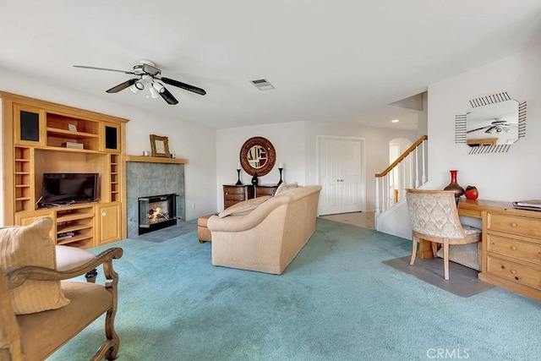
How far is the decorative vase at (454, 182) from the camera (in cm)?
294.5
